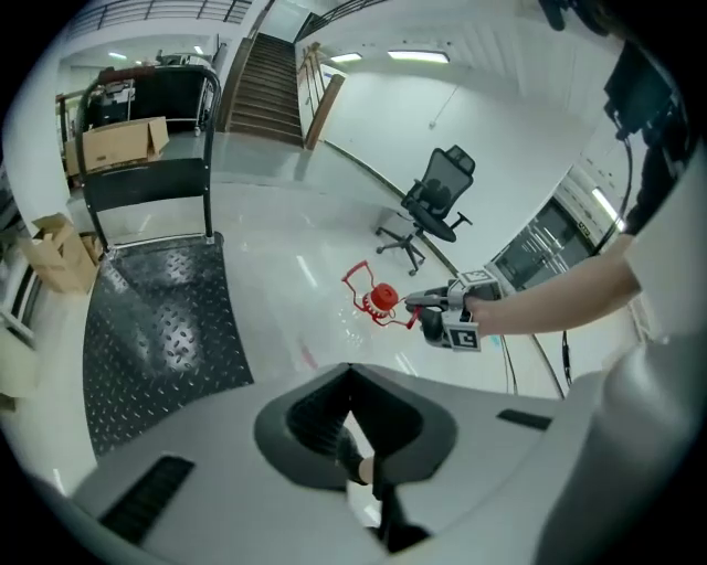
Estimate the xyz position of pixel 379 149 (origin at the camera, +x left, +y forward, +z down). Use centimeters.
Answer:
(-55.8, 272.2, -259.8)

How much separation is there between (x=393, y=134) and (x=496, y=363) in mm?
3838

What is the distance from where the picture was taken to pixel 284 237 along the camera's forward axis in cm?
111.8

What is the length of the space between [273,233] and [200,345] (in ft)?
2.89

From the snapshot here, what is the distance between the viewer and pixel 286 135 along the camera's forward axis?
6.658 ft

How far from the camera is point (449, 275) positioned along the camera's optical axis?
2.11 m

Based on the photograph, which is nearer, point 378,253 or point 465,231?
point 378,253

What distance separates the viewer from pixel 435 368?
0.97 metres

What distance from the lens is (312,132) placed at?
2083 mm

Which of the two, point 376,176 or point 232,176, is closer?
point 232,176

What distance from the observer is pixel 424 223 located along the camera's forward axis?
49.35 inches

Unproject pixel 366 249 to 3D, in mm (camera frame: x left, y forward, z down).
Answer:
(-140, 1492, -297)

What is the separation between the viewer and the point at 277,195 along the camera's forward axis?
1.01 m

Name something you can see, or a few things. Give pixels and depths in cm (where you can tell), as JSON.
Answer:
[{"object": "office chair", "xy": [435, 204], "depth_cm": 152.2}, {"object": "jug", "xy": [381, 298]}]

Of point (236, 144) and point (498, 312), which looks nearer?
point (498, 312)

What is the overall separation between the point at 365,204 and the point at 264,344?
4.659 ft

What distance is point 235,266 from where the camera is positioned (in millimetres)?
815

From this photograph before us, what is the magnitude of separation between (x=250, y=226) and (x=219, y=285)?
634 mm
